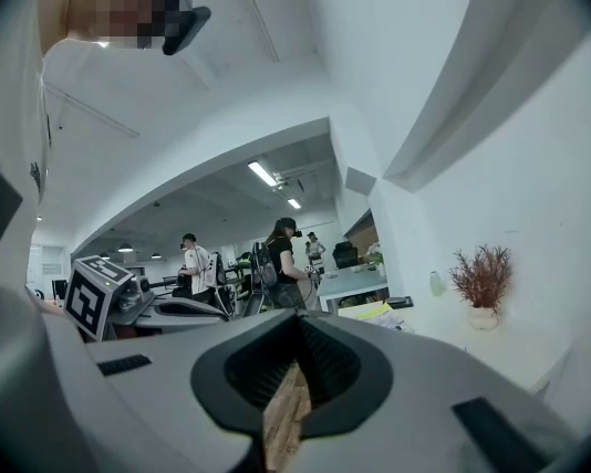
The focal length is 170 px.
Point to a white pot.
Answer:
(483, 319)

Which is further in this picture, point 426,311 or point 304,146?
point 304,146

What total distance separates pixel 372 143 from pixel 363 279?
1261 millimetres

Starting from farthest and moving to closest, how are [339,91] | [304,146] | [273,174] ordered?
[273,174]
[304,146]
[339,91]

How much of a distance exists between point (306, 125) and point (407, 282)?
4.486 feet

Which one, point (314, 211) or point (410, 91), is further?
point (314, 211)

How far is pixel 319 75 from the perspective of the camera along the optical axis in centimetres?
117.8

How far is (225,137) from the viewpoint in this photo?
1.358 m

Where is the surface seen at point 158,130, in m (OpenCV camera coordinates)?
(-1.870, -1.414, 1.653)

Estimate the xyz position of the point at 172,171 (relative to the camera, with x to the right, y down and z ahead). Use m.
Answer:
(-1.359, -0.697, 1.520)

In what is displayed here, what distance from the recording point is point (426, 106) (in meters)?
0.344

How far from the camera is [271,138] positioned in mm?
1301

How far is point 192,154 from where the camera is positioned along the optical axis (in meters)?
1.456

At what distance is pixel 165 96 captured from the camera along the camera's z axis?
1.675 meters

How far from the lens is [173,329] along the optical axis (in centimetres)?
14.1

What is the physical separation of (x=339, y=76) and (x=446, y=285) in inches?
60.85

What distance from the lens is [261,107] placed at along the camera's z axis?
128.4 centimetres

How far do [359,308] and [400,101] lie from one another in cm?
98.0
